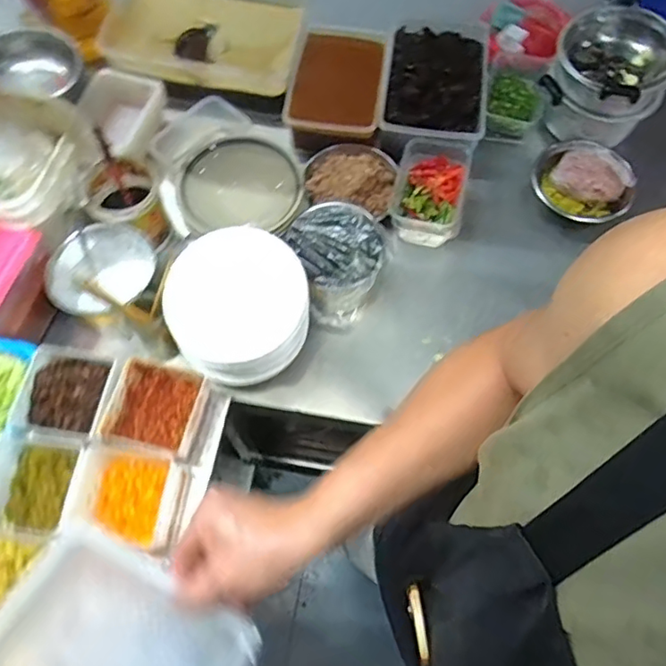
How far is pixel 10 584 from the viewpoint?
2.418 ft

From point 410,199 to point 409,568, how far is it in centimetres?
58.2

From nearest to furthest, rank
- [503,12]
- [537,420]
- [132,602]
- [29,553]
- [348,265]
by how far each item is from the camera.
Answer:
1. [537,420]
2. [132,602]
3. [29,553]
4. [348,265]
5. [503,12]

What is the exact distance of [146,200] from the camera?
2.992 ft

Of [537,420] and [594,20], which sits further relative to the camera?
[594,20]

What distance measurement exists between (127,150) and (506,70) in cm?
73.3

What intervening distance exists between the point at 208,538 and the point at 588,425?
12.97 inches

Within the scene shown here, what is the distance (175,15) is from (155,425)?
0.810m

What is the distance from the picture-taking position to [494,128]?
1.073 m

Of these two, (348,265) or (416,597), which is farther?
(348,265)

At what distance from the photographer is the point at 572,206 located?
100.3cm

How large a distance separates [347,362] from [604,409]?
0.684 m

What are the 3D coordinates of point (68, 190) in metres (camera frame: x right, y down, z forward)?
(-0.399, -0.216, 0.871)

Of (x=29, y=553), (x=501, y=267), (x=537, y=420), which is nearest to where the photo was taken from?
(x=537, y=420)

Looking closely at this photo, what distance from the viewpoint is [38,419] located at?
784 millimetres

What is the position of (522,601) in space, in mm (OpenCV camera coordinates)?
(98, 138, 304)

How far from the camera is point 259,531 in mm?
474

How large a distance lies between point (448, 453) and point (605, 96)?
72.9 centimetres

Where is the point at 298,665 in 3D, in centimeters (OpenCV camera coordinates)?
(-8.5, 82.2, 148.9)

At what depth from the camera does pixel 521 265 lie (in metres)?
1.029

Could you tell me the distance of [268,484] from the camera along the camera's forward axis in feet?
5.215

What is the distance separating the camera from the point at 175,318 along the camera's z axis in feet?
2.577

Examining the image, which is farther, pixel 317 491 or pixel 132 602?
pixel 132 602
